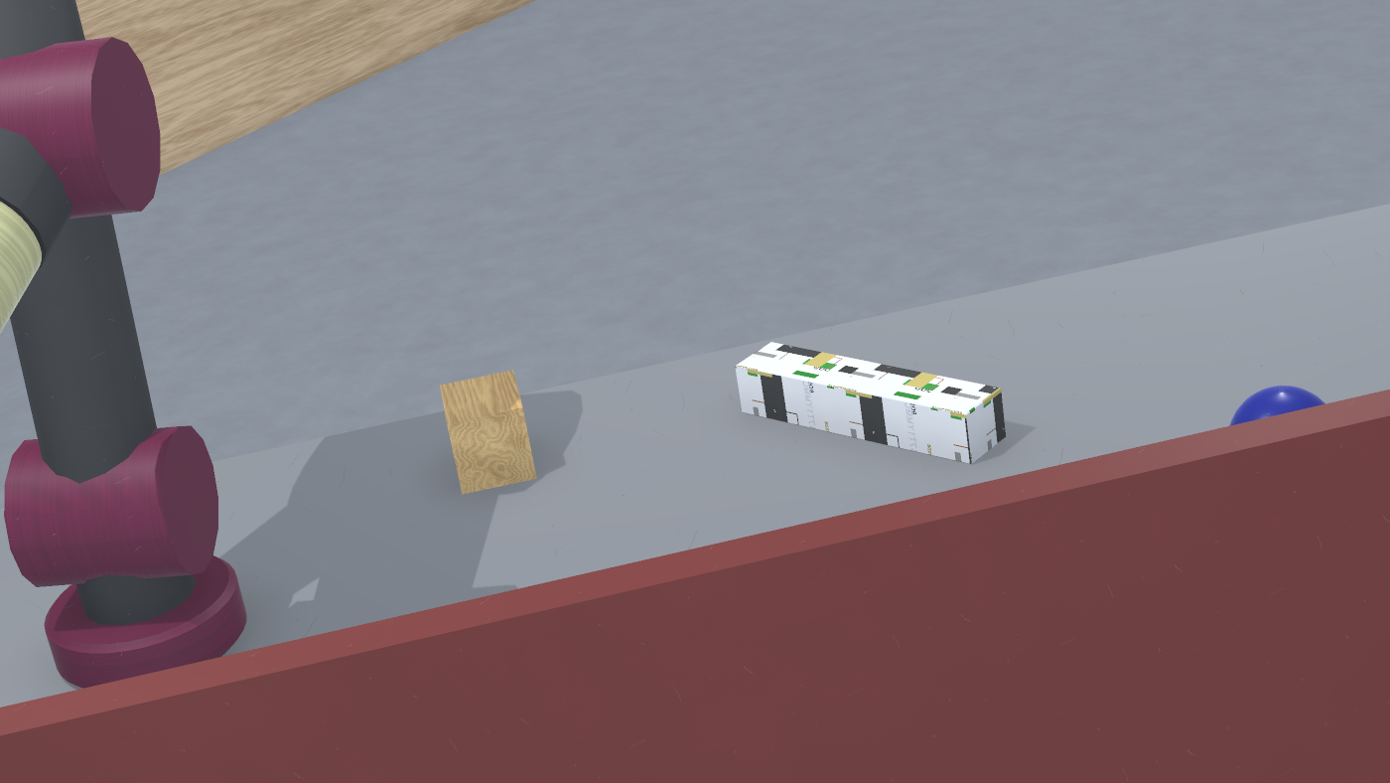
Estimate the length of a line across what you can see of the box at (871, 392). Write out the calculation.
Real span ≈ 5.3 cm
Opposite edges: (862, 439), (877, 364)
Span in the image = √((877 − 862)² + (439 − 364)²) = 76 px
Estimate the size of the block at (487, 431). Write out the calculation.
Real span ≈ 7.9 cm
Opposite edges: (477, 378), (499, 486)
Span in the image = √((499 − 477)² + (486 − 378)²) = 110 px
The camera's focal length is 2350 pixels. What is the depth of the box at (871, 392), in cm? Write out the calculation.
Depth = focal length × real span / span in the image = 2350 × 5.3 / 76 = 163.9 cm
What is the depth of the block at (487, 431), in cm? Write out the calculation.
Depth = focal length × real span / span in the image = 2350 × 7.9 / 110 = 168.8 cm
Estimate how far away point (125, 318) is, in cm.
139.7
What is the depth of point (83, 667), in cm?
142.7
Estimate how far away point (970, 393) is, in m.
1.54
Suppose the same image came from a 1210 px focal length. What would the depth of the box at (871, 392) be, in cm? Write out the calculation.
Depth = focal length × real span / span in the image = 1210 × 5.3 / 76 = 84.4 cm
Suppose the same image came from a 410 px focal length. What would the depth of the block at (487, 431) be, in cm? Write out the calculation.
Depth = focal length × real span / span in the image = 410 × 7.9 / 110 = 29.4 cm
